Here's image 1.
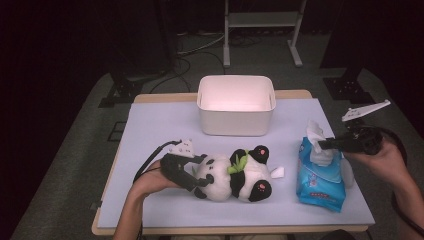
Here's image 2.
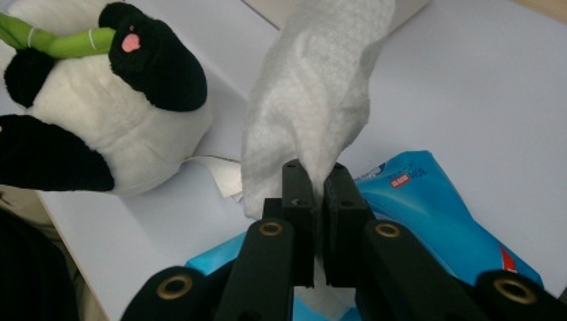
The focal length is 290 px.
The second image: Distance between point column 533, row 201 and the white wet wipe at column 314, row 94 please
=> 9.4 inches
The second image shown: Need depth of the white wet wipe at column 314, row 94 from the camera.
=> 3.9 inches
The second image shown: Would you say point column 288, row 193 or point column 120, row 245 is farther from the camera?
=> point column 120, row 245
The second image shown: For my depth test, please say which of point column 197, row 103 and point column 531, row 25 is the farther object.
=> point column 531, row 25
